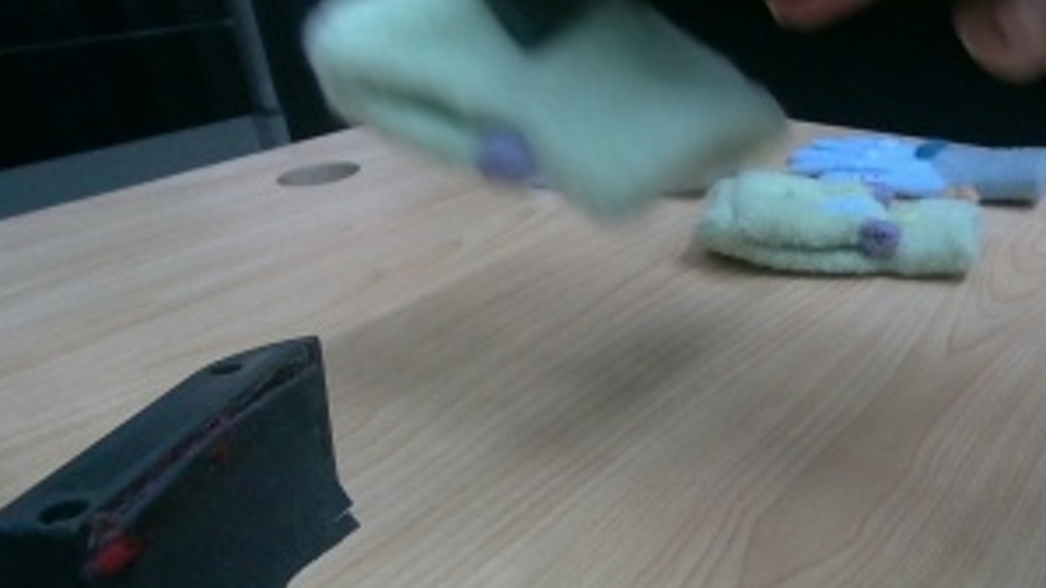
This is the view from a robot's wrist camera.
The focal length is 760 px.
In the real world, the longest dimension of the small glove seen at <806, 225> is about 11.0 centimetres.
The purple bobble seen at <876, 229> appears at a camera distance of 30.0 centimetres.
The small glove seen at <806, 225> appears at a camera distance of 30.3 centimetres.
